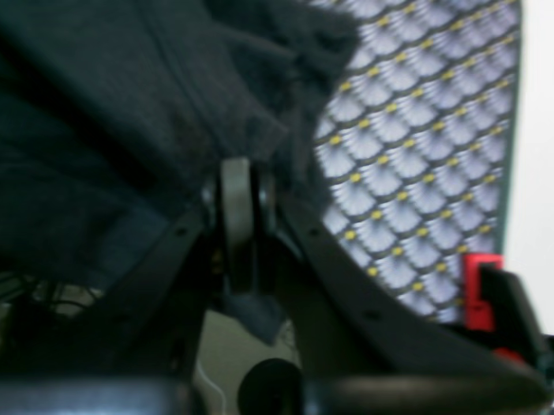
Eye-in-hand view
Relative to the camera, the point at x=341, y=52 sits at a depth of 19.7 centimeters.
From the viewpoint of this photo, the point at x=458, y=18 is 26.3 centimeters away.
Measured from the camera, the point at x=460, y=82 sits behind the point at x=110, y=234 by 9.3 centimeters.
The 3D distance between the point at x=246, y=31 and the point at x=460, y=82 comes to 17.8 centimeters.
